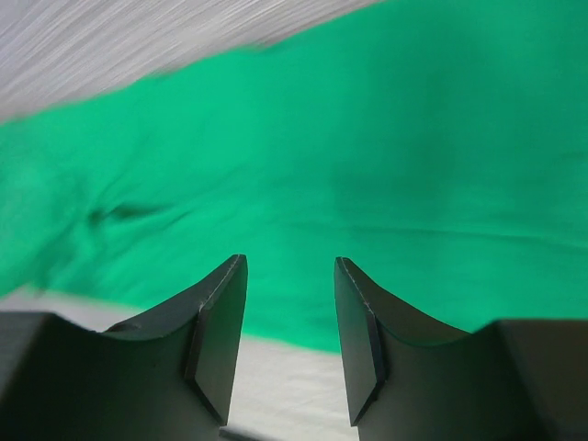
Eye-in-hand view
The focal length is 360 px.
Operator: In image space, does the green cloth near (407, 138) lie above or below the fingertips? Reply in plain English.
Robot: In the image, the green cloth near (407, 138) is above the fingertips.
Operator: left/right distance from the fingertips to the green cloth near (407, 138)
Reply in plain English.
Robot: Around 2.4 inches right.
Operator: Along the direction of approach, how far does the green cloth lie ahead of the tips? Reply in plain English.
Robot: Close to 2.9 inches.
